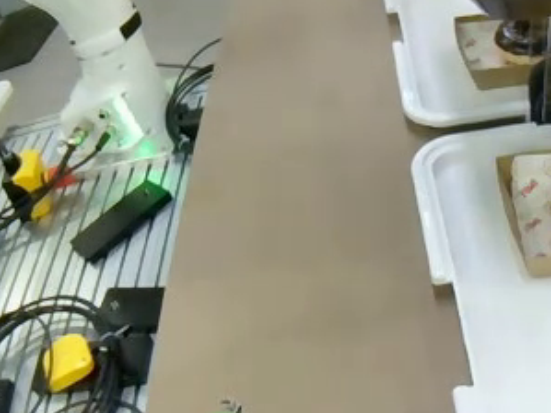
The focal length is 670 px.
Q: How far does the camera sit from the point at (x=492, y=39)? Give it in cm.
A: About 76.3 cm
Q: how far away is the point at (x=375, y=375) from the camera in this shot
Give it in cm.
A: About 47.7 cm
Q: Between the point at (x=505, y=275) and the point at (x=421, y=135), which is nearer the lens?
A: The point at (x=505, y=275)
